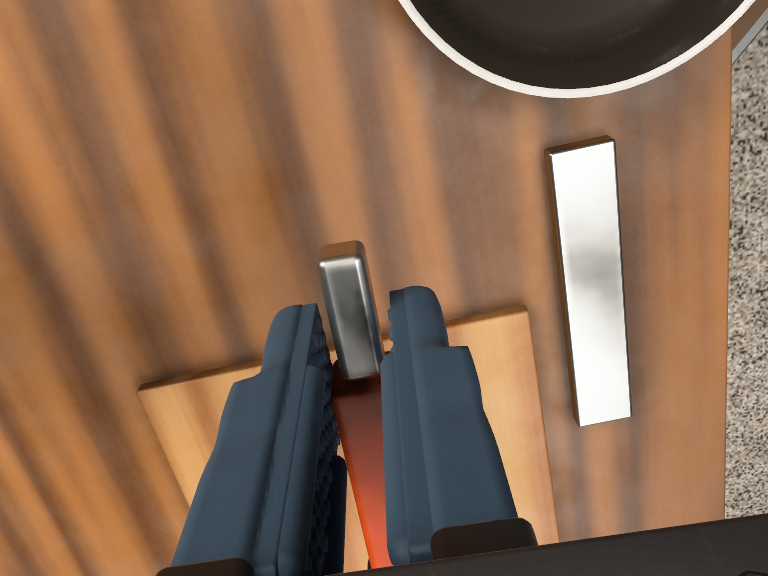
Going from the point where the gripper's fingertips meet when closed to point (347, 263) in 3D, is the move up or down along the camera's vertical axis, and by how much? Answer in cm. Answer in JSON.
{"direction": "up", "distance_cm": 1.9}

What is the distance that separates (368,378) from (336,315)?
18 millimetres

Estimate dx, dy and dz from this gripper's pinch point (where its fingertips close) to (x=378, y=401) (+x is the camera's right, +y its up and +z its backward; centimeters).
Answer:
(0.4, -1.1, 1.3)

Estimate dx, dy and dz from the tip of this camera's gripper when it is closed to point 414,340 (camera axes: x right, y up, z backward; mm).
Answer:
(11, 4, 30)

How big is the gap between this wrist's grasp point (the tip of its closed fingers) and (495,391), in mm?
259

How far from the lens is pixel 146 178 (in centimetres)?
34.2

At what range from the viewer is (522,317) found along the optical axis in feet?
1.23

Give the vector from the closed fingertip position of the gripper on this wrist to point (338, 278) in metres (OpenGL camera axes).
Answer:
(-0.004, 0.016, 0.022)

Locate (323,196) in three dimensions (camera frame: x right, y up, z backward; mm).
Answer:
(-33, 50, -350)

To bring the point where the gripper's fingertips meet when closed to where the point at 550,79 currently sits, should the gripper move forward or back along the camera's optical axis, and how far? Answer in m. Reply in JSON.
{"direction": "forward", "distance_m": 0.133}

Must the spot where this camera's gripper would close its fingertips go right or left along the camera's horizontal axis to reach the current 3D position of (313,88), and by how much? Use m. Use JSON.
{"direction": "left", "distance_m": 0.031}

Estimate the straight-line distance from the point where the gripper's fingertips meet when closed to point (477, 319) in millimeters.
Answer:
232

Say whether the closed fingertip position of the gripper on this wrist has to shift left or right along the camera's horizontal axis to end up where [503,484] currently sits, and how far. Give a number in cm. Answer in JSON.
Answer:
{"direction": "right", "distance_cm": 2.1}

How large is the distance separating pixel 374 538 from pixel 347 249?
7.4 cm

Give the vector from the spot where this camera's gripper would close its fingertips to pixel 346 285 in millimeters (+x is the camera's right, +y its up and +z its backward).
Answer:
(-3, 15, 21)

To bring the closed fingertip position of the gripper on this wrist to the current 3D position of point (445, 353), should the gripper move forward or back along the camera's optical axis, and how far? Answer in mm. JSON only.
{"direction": "back", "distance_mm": 36}

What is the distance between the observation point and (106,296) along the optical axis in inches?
14.61

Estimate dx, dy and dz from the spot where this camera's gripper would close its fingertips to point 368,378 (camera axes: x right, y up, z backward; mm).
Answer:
(1, -6, 10)

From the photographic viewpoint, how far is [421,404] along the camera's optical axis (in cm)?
10.4
